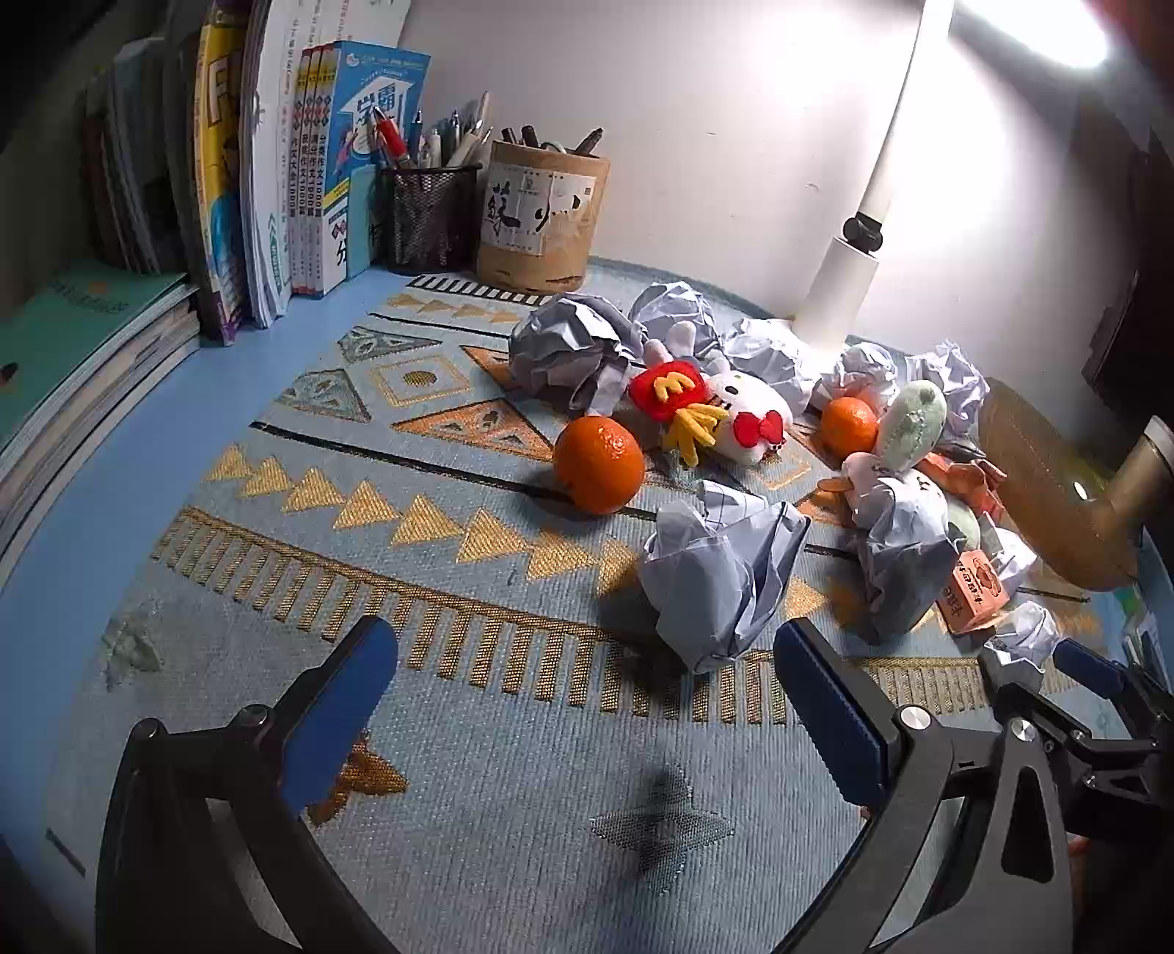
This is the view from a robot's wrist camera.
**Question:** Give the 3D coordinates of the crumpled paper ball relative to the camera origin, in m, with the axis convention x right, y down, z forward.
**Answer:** [0.039, 0.026, 0.125]

